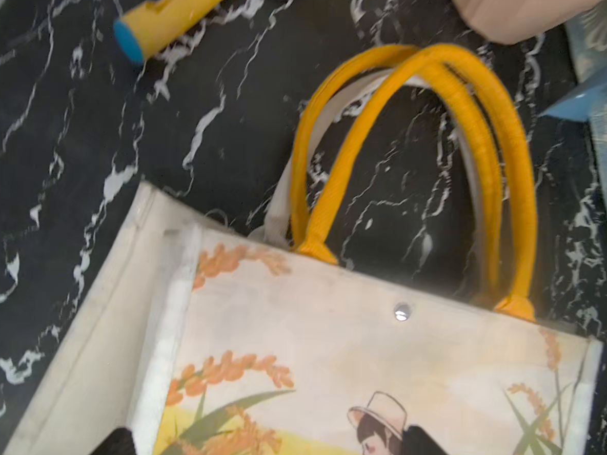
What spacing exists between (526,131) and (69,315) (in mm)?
396

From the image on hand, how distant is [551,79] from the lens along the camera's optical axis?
35.5cm

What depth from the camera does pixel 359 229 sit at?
274mm

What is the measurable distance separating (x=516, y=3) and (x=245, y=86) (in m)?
0.21

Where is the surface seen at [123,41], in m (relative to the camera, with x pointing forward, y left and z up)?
(0.213, 0.114, 0.109)

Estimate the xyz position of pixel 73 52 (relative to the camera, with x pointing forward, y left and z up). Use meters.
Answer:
(0.224, 0.155, 0.110)

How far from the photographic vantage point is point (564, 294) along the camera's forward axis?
33.3cm

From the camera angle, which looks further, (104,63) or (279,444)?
(104,63)

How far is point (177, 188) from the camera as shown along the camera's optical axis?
0.23 meters

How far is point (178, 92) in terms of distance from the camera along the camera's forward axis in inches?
9.56

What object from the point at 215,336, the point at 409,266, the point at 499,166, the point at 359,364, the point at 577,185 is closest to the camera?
the point at 215,336

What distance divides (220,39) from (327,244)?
162 mm

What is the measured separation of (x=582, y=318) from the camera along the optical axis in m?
0.34

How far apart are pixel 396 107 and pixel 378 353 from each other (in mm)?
186

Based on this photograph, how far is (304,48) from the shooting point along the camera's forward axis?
278 mm

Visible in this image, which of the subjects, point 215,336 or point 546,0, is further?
point 546,0

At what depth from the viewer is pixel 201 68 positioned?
0.25 metres

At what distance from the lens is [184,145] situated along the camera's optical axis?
0.24m

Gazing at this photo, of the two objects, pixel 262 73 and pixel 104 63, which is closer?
pixel 104 63

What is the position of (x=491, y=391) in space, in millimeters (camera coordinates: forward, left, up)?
(247, -129, -108)

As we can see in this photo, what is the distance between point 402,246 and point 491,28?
0.19 m

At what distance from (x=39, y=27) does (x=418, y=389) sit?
0.34 meters

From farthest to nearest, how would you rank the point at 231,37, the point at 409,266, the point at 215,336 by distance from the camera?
the point at 409,266 > the point at 231,37 > the point at 215,336
